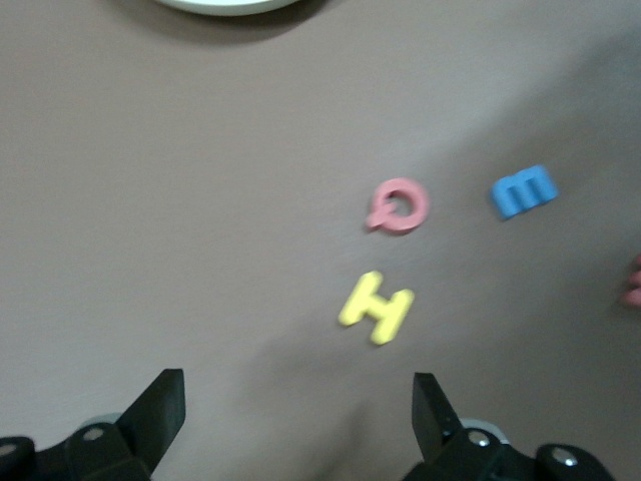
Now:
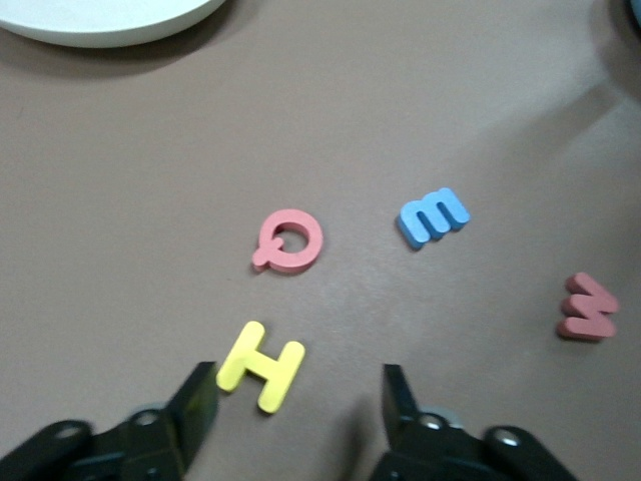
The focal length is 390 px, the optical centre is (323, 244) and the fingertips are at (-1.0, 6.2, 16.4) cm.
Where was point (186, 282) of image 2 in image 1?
[313, 235]
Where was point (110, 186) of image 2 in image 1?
[244, 148]
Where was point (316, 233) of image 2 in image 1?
[421, 201]
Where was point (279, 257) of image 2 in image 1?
[389, 220]
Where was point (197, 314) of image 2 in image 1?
[323, 262]
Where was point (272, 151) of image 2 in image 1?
[382, 123]
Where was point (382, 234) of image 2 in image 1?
[477, 204]
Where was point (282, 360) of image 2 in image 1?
[391, 304]
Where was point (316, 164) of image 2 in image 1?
[421, 137]
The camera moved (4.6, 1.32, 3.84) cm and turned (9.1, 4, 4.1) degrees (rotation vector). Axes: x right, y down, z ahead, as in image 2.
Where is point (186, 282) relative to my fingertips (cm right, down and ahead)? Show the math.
In image 1: (313, 235)
Lens distortion: small
With the camera's turn undone = (313, 235) rotated by (-9.1, -4, -4.1) degrees = (287, 299)
Parallax in x = 287 - 186 = 101 px
Pixels from centre = 287 - 323 = -36 px
Depth = (focal length · move right - pixels from centre · move ahead) / parallax = (390 · 4.6 - (-36) · 3.84) / 101 = (1794 - (-138.24)) / 101 = 1932.24 / 101 = 19.1 cm
Right of the camera = (x - centre x) · depth / focal length = (186 - 323) · 19.1 / 390 = -6.7 cm
Down from the camera = (y - centre y) · depth / focal length = (282 - 244) · 19.1 / 390 = 1.9 cm
From the fingertips = (right, down, depth) - fingertips = (-6.7, 1.9, 19.1) - (-1.0, 6.2, 16.4) = (-5.7, -4.3, 2.7) cm
Would closing now pinch that exact spot? no
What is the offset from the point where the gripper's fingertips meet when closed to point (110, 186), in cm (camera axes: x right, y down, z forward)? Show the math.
In image 1: (244, 148)
Lens distortion: small
With the camera's turn undone = (244, 148) rotated by (-9.1, -4, -4.1) degrees = (213, 217)
Parallax in x = 213 - 110 = 103 px
Pixels from centre = 213 - 323 = -110 px
Depth = (focal length · move right - pixels from centre · move ahead) / parallax = (390 · 4.6 - (-110) · 3.84) / 103 = (1794 - (-422.4)) / 103 = 2216.4 / 103 = 21.5 cm
Right of the camera ≈ -11.9 cm
Down from the camera ≈ -3.2 cm
From the fingertips = (right, down, depth) - fingertips = (-11.9, -3.2, 21.5) - (-1.0, 6.2, 16.4) = (-10.9, -9.4, 5.1) cm
Would closing now pinch that exact spot? no
